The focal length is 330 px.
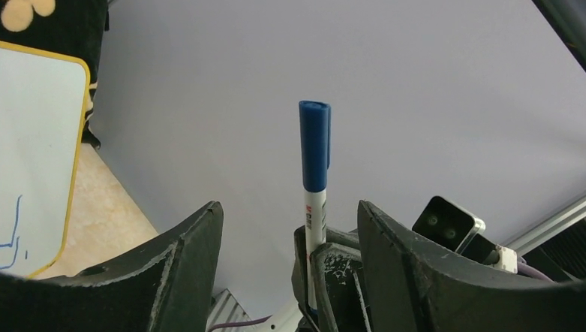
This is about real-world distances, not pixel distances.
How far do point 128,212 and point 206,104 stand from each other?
0.295 metres

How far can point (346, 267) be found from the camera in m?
0.189

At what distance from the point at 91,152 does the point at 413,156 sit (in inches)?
28.20

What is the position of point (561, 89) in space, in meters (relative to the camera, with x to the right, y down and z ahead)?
(0.572, -0.162, 0.689)

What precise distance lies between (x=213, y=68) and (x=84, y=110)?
0.378 metres

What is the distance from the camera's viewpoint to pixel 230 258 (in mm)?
795

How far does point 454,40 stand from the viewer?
0.697m

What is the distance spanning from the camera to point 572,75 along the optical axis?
68.4 cm

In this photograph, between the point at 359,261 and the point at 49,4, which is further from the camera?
the point at 49,4

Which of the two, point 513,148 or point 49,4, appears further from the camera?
point 513,148

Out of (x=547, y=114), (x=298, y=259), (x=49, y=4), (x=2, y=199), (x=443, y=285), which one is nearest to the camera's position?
(x=443, y=285)

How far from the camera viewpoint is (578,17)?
655 millimetres

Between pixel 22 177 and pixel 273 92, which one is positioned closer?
pixel 22 177

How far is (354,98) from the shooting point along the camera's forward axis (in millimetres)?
729

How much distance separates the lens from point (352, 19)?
712 millimetres

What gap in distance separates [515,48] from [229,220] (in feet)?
2.428

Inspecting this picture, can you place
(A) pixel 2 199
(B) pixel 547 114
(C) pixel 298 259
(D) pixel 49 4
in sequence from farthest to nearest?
(B) pixel 547 114 > (D) pixel 49 4 > (A) pixel 2 199 > (C) pixel 298 259

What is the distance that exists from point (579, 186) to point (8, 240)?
1.009 metres

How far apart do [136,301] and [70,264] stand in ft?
1.781

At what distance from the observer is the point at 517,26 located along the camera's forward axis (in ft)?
2.240

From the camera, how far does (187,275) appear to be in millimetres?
97

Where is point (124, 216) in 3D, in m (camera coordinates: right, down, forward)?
(-0.351, 0.105, 0.666)

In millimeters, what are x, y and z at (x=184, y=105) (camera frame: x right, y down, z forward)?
(-257, -144, 767)
